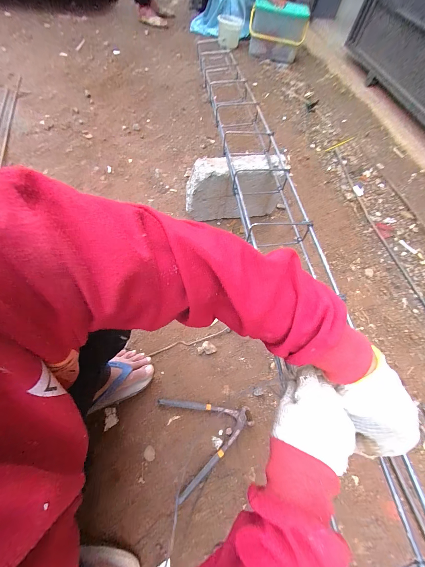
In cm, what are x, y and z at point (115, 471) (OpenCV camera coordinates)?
(-20.1, 39.1, 48.7)

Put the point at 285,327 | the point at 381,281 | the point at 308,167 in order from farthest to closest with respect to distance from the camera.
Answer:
the point at 308,167, the point at 381,281, the point at 285,327

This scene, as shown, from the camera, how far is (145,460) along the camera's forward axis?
0.503 meters

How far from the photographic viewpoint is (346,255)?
31.70 inches

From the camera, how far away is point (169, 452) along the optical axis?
51.5 cm

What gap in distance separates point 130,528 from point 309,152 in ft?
4.404

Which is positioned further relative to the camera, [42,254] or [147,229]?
[147,229]

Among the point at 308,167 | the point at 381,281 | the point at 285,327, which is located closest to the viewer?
the point at 285,327

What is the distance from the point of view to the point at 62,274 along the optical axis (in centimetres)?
12.7

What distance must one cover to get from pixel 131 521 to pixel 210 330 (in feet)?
1.356

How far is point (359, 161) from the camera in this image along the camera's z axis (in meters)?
1.039

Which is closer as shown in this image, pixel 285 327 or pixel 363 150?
pixel 285 327

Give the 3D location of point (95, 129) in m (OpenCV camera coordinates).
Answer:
(-0.561, -0.733, 1.116)

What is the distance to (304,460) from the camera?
0.734 feet

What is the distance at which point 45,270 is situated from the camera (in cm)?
12.2

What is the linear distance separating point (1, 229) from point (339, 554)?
0.325 meters

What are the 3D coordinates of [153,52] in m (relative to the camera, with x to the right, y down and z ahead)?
(-0.345, -1.345, 1.363)

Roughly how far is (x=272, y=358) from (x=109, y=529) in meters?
0.480

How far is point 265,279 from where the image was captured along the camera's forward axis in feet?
0.680

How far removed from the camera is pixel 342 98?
4.074ft

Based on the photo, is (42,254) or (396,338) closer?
(42,254)

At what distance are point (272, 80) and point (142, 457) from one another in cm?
175.3

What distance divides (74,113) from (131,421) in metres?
1.445
